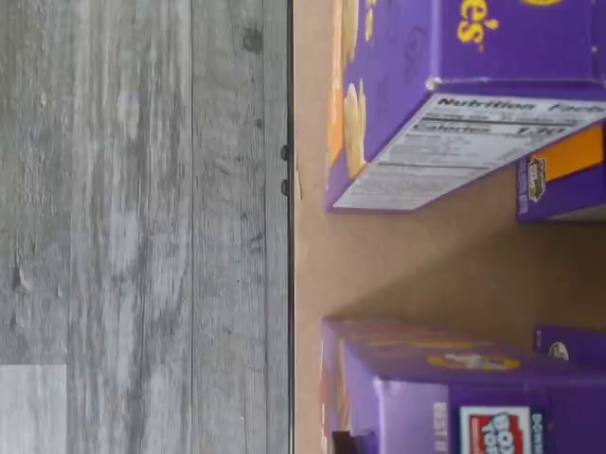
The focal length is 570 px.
Q1. Of point (x=218, y=72) and point (x=491, y=418), which one is farther from the camera?
A) point (x=218, y=72) B) point (x=491, y=418)
A1. A

Q2. Find the depth of point (x=243, y=226).
A) 0.370 m B) 0.586 m
A2. A

Q3. distance from camera to point (x=213, y=370)?
A) 0.249 m B) 0.362 m C) 0.526 m D) 0.171 m
A3. B

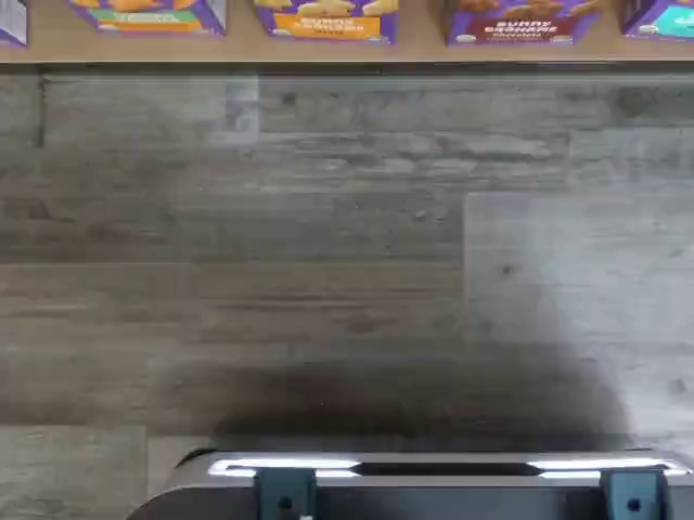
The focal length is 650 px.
Q4. Find the depth of point (x=256, y=265).
A) 1.344 m B) 2.269 m C) 0.796 m D) 3.829 m
A4. C

Q5. distance from camera to point (x=22, y=226)?
A) 0.802 m B) 0.408 m
A5. A

